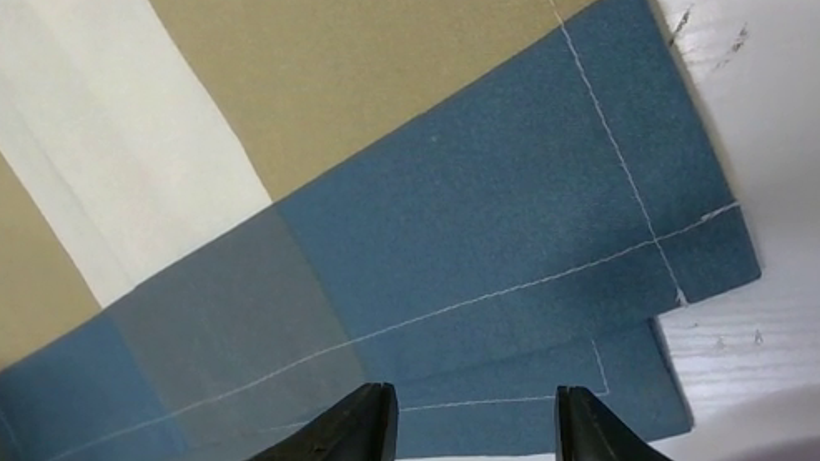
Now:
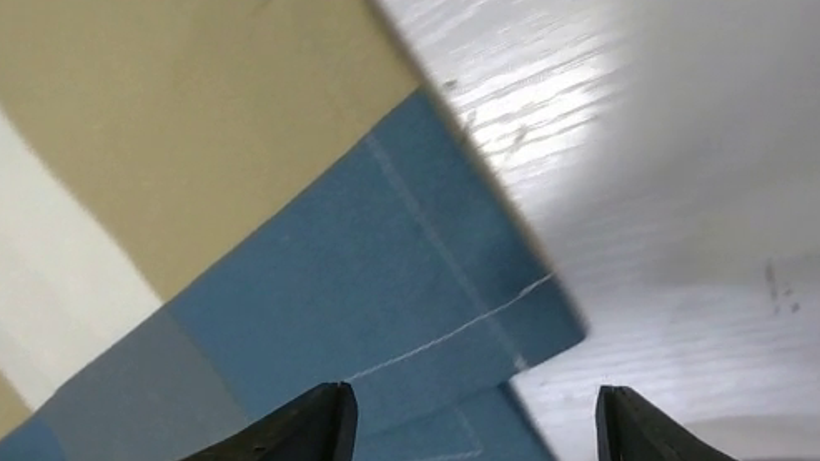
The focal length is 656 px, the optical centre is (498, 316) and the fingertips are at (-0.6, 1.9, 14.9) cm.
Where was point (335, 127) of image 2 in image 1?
[525, 14]
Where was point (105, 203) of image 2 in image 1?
[230, 85]
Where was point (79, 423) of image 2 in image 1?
[153, 325]
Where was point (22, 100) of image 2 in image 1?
out of view
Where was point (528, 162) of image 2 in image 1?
[738, 76]
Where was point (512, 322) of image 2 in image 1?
[680, 252]
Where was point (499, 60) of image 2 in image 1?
out of view
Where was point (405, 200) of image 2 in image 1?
[590, 103]
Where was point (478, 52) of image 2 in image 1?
out of view
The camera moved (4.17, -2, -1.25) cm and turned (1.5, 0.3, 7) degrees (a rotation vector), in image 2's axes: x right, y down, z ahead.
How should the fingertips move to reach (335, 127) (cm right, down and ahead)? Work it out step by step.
Same point in image 1: (525, 14)
Lens distortion: small
Corrected for the turn = (525, 14) rotated by (-1.5, -0.3, -7) degrees = (486, 34)
Shift in x = 486 - 335 = 151 px
Pixels from centre = 486 - 498 = -12 px
Depth = (focal length * move right - pixels from centre * move ahead) / shift = (656 * 4.17 - (-12) * (-1.25)) / 151 = (2735.52 - 15) / 151 = 2720.52 / 151 = 18.0 cm
Right of the camera = (x - centre x) * depth / focal length = (335 - 498) * 18.0 / 656 = -4.5 cm
Down from the camera = (y - centre y) * depth / focal length = (127 - 316) * 18.0 / 656 = -5.2 cm
Offset = (right, down, depth) - fingertips = (-4.5, -5.2, 18.0) - (-0.6, 1.9, 14.9) = (-3.9, -7.1, 3.1) cm
If I closed now, would that point be between the fingertips? no
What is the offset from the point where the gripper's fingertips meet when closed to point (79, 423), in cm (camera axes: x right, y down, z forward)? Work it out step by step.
Same point in image 1: (153, 325)
Lens distortion: small
Corrected for the turn = (153, 325) rotated by (-1.5, -0.3, -7) degrees = (153, 385)
Shift in x = 153 - 79 = 74 px
Pixels from centre = 153 - 498 = -345 px
Depth = (focal length * move right - pixels from centre * move ahead) / shift = (656 * 4.17 - (-345) * (-1.25)) / 74 = (2735.52 - 431.25) / 74 = 2304.27 / 74 = 31.1 cm
Right of the camera ~ -20.2 cm
Down from the camera ~ 5.2 cm
Offset = (right, down, depth) - fingertips = (-20.2, 5.2, 31.1) - (-0.6, 1.9, 14.9) = (-19.6, 3.3, 16.2) cm
If I closed now, would that point be between the fingertips? no
